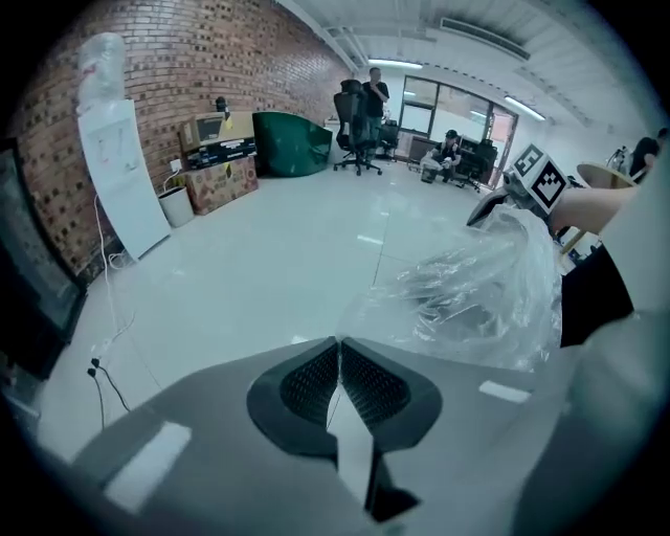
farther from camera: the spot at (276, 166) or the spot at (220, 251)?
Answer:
the spot at (276, 166)
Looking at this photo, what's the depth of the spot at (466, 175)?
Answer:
2.61 meters
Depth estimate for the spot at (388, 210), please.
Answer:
1.06 meters
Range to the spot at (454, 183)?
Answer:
2.60 meters
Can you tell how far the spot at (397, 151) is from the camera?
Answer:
3.62 meters
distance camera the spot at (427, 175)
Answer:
2.16 meters
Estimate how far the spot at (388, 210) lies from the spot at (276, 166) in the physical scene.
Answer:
1.32 meters
